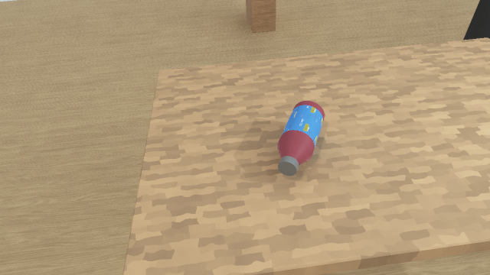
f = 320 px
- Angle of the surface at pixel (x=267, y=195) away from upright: 90 degrees
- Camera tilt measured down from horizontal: 40 degrees
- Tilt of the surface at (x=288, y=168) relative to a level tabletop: 90 degrees
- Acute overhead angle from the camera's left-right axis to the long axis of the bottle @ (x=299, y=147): 69 degrees
